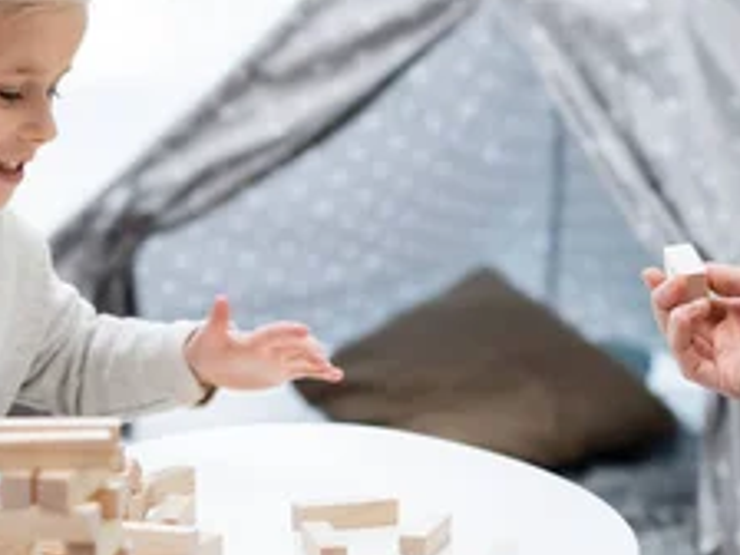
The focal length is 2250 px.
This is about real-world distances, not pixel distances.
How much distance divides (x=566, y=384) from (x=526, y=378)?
0.06 m

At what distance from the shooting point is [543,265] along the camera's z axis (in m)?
3.65

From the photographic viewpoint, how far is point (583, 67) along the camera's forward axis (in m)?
3.01

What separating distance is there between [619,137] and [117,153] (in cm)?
118

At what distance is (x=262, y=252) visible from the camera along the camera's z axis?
325cm

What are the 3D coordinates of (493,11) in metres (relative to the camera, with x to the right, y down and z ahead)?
(0.17, -0.37, 3.24)

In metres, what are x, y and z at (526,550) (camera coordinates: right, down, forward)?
(0.09, 0.16, 1.36)

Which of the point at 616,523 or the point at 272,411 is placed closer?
the point at 616,523

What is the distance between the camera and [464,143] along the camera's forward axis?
11.2 ft

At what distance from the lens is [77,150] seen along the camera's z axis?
384 centimetres

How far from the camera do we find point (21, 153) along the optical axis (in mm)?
1516

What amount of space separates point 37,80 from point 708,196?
148cm

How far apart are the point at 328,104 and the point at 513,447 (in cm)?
53

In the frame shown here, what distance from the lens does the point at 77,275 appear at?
9.83 ft

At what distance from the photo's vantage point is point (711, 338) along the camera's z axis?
146 centimetres

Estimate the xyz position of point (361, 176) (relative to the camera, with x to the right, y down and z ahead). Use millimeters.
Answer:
(-13, -146, 3310)

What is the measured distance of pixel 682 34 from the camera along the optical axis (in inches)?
114

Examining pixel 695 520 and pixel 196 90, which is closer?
pixel 695 520

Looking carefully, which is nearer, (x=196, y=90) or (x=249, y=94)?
(x=249, y=94)

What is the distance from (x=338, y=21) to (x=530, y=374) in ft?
1.85

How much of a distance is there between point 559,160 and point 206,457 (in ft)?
6.76

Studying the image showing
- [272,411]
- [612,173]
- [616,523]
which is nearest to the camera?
[616,523]

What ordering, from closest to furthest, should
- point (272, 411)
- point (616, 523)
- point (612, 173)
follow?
point (616, 523)
point (612, 173)
point (272, 411)
